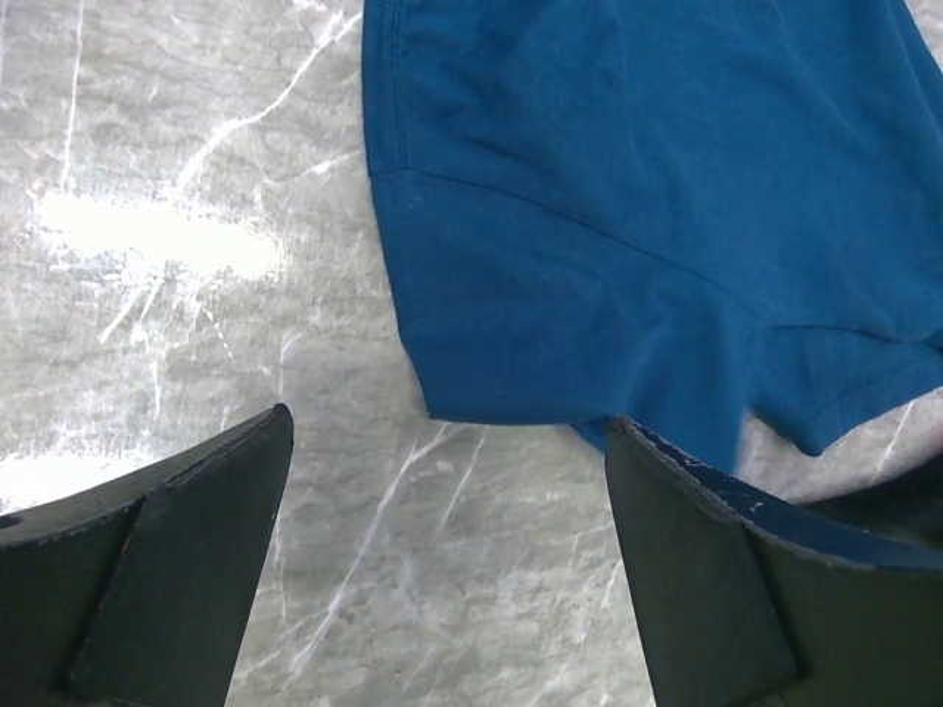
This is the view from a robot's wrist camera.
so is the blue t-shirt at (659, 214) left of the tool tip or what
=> no
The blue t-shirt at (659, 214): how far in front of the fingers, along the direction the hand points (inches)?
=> 6.3 inches.
